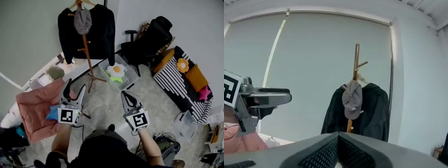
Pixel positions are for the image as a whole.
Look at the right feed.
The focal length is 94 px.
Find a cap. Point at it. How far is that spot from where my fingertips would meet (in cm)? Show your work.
Where the fingertips would meet: pixel (332, 132), depth ≈ 10.7 cm
Cap: pixel (351, 100), depth ≈ 61.9 cm
Ahead = object depth - fingertip depth = 61.9 - 10.7 = 51.2 cm
Right of the fingertips ≈ 9.4 cm
Down from the fingertips ≈ 3.0 cm
Straight-line distance = √(ahead² + right² + down²) = √(51.2² + 9.4² + 3.0²) = 52.1 cm
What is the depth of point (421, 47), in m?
1.127
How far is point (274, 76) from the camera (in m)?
1.146
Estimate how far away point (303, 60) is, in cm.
119.6
